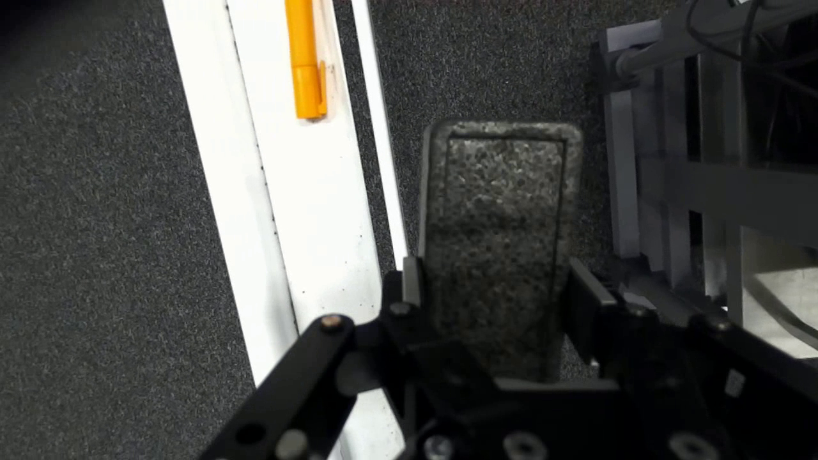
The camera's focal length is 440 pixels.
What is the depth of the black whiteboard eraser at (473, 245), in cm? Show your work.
True size ~ 5.3 cm
Edge pixels: (418, 240), (569, 254)
Apparent size = sqrt((569 - 418)**2 + (254 - 240)**2) = 152 px
Distance = focal length * true size / apparent size = 440 * 5.3 / 152 = 15.3 cm
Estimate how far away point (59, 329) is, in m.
1.254
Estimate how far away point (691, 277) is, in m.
0.942
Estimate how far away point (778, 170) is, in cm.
52.9
